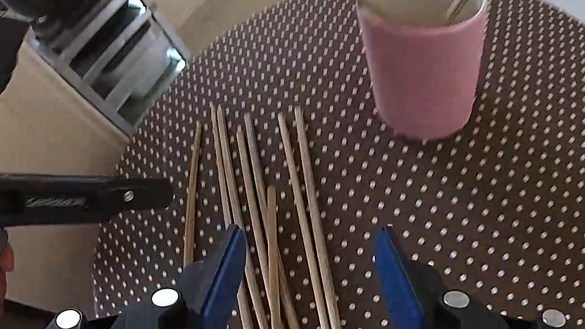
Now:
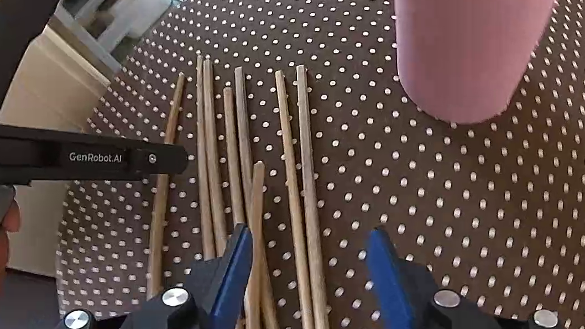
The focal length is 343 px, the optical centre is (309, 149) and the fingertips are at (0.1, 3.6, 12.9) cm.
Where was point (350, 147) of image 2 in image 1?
[343, 168]
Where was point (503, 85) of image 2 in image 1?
[459, 106]
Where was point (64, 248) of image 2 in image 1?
[101, 277]
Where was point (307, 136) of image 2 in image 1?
[307, 163]
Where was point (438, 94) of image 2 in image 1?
[407, 119]
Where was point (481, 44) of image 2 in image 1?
[428, 75]
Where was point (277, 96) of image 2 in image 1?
[281, 134]
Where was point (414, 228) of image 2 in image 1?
[399, 225]
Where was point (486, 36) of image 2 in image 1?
[430, 68]
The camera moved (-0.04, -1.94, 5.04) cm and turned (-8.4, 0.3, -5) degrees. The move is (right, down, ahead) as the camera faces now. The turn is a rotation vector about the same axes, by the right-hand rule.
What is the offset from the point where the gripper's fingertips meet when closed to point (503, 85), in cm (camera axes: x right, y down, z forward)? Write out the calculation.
Match in image 1: (459, 106)
Lens distortion: too large to triangulate
Estimated depth ~ 15.9 cm
Right of the camera ~ 10.4 cm
Down from the camera ~ -3.4 cm
Offset = (right, down, depth) - fingertips = (10.4, -3.4, 15.9) - (0.1, 3.6, 12.9) = (10.3, -7.0, 3.0) cm
Between the fingers? no
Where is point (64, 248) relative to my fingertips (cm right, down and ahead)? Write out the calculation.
Match in image 1: (101, 277)
Lens distortion: noticeable, but triangulation still works here
Without the rotation = (101, 277) rotated by (8.4, -0.3, 5) degrees = (99, 205)
Disparity in y = 205 - 248 = -43 px
Pixels from centre = 205 - 149 = 56 px
Depth = (focal length * move down - pixels from centre * move ahead) / disparity = (343 * (-1.94) - 56 * 5.04) / (-43) = (-665.42 - 282.24) / (-43) = -947.66 / (-43) = 22.0 cm
Right of the camera ~ -20.2 cm
Down from the camera ~ 8.2 cm
Offset = (right, down, depth) - fingertips = (-20.2, 8.2, 22.0) - (0.1, 3.6, 12.9) = (-20.3, 4.6, 9.1) cm
Between the fingers? no
